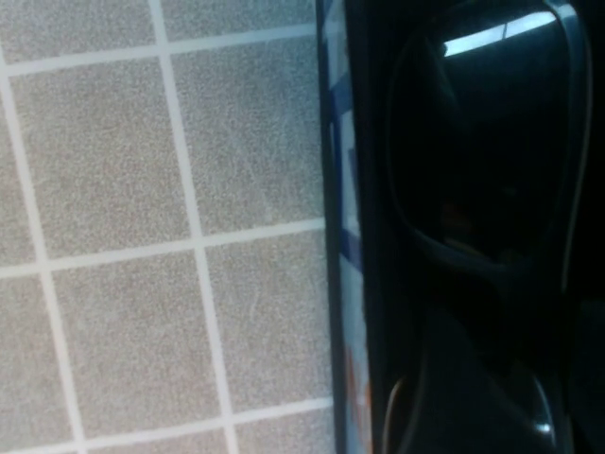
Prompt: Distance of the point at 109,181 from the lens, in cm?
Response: About 15.3 centimeters from the camera.

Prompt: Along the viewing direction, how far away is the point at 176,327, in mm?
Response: I'd say 158 millimeters.

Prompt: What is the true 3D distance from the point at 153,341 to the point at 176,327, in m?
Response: Straight line: 0.007 meters.

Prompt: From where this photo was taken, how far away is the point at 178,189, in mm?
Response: Approximately 154 millimeters.

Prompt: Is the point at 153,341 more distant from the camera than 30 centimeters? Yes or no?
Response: no

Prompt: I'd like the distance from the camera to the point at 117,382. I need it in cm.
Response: The depth is 15.9 centimeters.

